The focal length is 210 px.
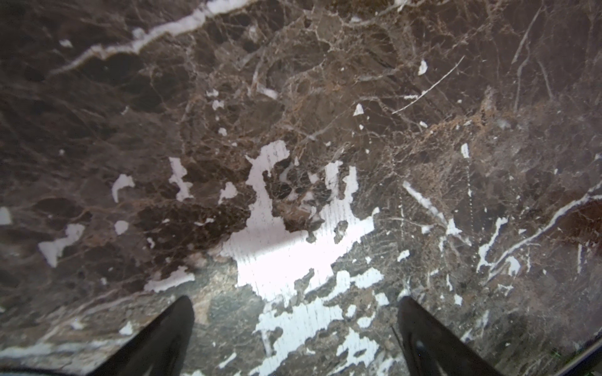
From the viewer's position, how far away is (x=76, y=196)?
0.305 feet

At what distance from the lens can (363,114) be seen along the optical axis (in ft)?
0.418

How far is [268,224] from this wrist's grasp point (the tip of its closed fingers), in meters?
0.043

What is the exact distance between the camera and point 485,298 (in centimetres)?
19.7

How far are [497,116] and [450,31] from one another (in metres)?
0.074

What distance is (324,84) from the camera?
0.386 ft

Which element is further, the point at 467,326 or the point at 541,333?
the point at 541,333

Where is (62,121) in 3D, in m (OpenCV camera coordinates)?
(-0.097, -0.026, 0.087)

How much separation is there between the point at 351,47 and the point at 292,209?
9.2cm

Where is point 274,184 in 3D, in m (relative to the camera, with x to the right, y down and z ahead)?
(-0.012, -0.001, 0.118)

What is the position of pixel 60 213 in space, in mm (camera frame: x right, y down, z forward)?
(-103, 11, 92)

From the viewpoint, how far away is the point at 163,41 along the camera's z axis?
9.3 centimetres

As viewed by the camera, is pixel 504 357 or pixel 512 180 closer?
pixel 512 180

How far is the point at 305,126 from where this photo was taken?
0.388ft

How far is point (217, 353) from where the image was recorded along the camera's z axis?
0.411ft

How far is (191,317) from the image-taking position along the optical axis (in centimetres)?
9.5

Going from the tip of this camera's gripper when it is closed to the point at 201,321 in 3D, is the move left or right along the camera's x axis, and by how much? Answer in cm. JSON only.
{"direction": "left", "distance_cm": 5.3}

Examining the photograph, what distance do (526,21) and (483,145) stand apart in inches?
3.42

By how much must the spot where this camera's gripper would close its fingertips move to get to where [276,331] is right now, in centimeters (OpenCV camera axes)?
(-1.2, 3.5, 4.0)

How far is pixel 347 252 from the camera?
0.463ft

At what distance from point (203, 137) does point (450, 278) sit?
21.2 centimetres

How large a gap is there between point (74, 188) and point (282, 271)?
10.7 centimetres

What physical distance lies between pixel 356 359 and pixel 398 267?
7.4 centimetres

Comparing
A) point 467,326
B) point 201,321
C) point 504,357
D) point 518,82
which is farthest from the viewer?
point 504,357

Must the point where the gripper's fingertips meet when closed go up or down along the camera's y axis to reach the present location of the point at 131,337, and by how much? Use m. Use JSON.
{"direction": "down", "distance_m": 0.023}

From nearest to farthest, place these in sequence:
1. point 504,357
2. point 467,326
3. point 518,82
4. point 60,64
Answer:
point 60,64 < point 518,82 < point 467,326 < point 504,357

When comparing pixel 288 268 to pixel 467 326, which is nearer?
pixel 288 268
